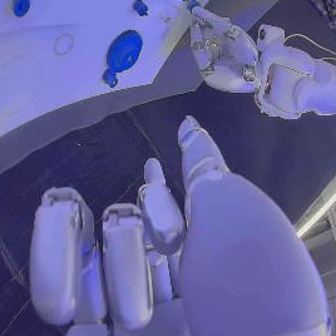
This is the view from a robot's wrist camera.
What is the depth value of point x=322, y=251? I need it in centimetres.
176 centimetres

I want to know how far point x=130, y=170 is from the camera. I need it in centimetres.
89 centimetres

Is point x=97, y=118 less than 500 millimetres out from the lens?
Yep

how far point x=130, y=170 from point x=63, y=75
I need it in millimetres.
701 millimetres

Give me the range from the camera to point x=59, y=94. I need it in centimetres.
21 centimetres

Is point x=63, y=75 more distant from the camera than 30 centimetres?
Nope

